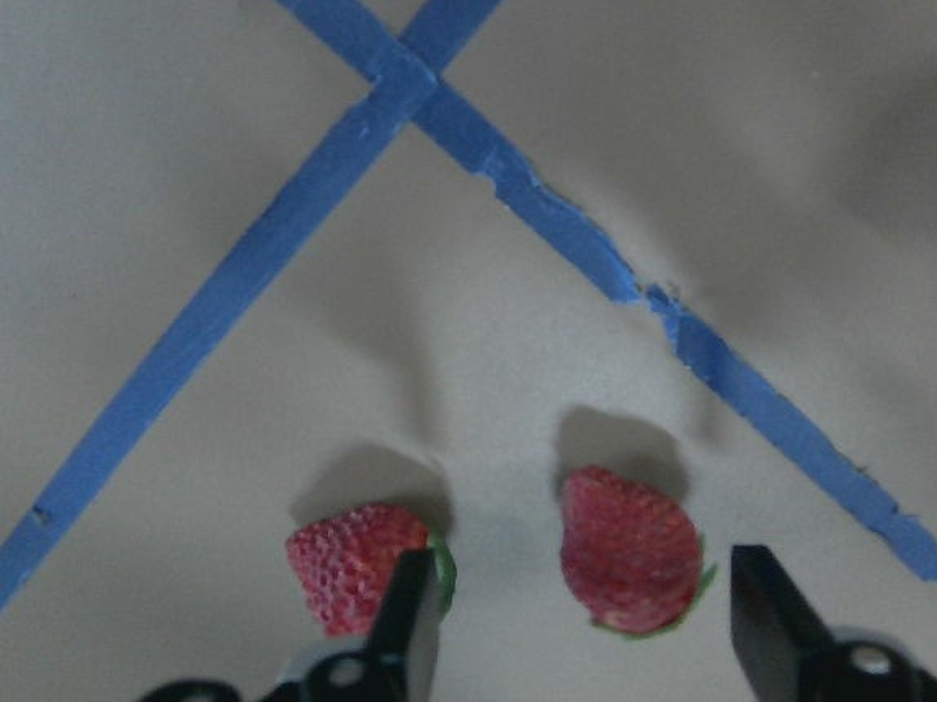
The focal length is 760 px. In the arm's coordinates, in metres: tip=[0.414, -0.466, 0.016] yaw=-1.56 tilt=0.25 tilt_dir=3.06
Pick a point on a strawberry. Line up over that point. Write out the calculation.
Strawberry: pixel (632, 554)
Spot straight below the gripper: (582, 585)
Offset right in the image ≈ 0.011 m
Offset up in the image ≈ 0.008 m
Image right, in the arm's axes = (cos(yaw), sin(yaw)) = (cos(-1.56), sin(-1.56)) = (0.011, -1.000)
Image up, in the arm's axes = (-sin(yaw), cos(yaw)) = (1.000, 0.011)
Move = offset right × image right + offset up × image up = 0.011 × (0.011, -1.000) + 0.008 × (1.000, 0.011) = (0.008, -0.011) m
Target = tip + move = (0.414, -0.466) + (0.008, -0.011) = (0.422, -0.477) m
Length of the move = √(0.008² + (-0.011)²) = 0.014 m
Lined up to begin with (within 0.02 m)? 0.014 < 0.02, so yes
